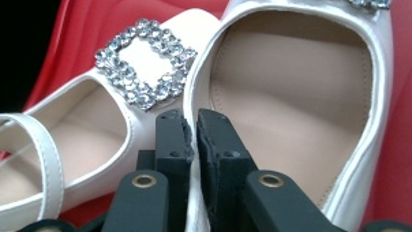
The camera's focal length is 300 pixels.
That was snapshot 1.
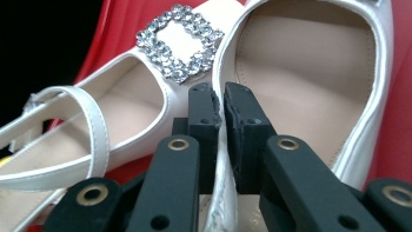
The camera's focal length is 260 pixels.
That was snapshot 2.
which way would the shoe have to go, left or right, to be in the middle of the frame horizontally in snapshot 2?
Right

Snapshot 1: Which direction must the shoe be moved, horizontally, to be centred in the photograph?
Right

